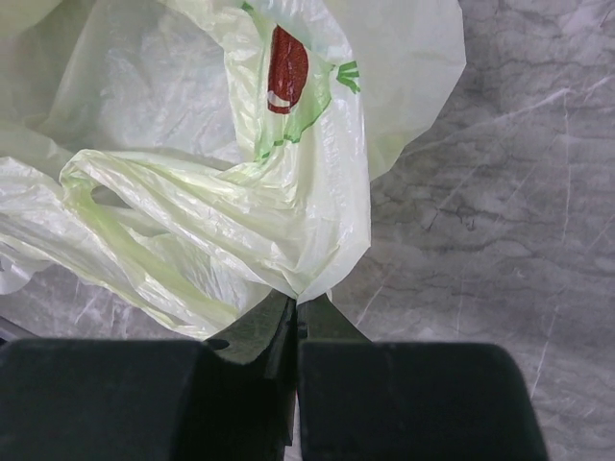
The camera sees point (502,435) at a depth of 2.9 cm.
Of point (92,66) and point (479,214), the camera is closer to point (479,214).
Seen from the camera, point (487,134) lies at a depth of 18.1 cm.
The straight-line distance between point (92,66) and point (214,84) is 10.2 cm.
Of the pair point (82,142) and point (214,84), the one farther out is point (82,142).
Point (367,274) lies at roughly 21.4 cm from the camera.
The 3D distance between point (487,134) and point (479,214) comes to 3.9 cm.
The 3D distance between point (502,435) and point (367,274) comes to 18.6 cm.
